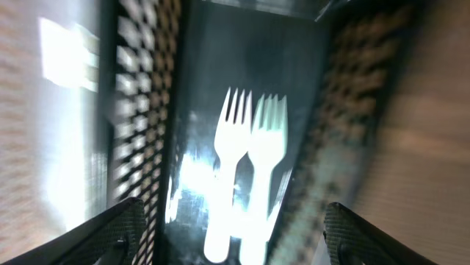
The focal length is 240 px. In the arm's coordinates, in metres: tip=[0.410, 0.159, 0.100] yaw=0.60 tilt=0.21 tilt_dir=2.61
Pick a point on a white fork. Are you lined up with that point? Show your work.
White fork: at (232, 132)
Going straight down, the gripper lands at: (244, 143)
Offset right in the image ~ -0.010 m
Offset up in the image ~ 0.010 m
Image right, in the arm's axes = (cos(yaw), sin(yaw)) = (cos(0.60), sin(0.60)) = (0.825, 0.565)
Image up, in the arm's axes = (-sin(yaw), cos(yaw)) = (-0.565, 0.825)
Move = offset right * image right + offset up * image up = -0.010 * (0.825, 0.565) + 0.010 * (-0.565, 0.825) = (-0.014, 0.003) m
New position = tip + move = (0.410, 0.159) + (-0.014, 0.003) = (0.396, 0.162) m
Length of the move = sqrt((-0.014)**2 + 0.003**2) = 0.014 m
Lined up (within 0.02 m)? 0.014 < 0.02, so yes
